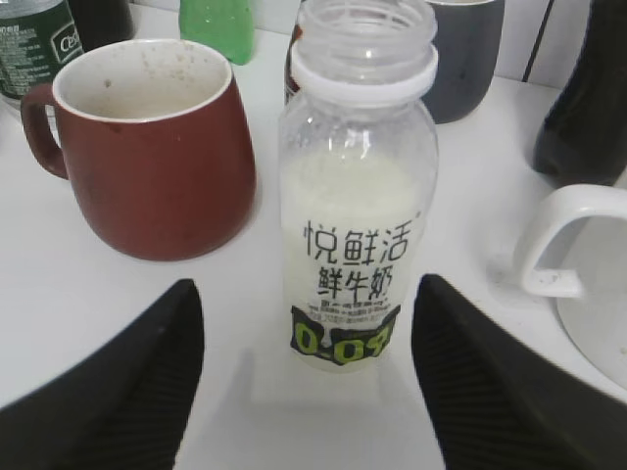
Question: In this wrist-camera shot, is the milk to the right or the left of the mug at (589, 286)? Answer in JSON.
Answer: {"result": "left"}

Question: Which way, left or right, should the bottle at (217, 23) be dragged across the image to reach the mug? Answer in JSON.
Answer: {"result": "right"}

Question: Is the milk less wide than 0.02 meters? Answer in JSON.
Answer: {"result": false}

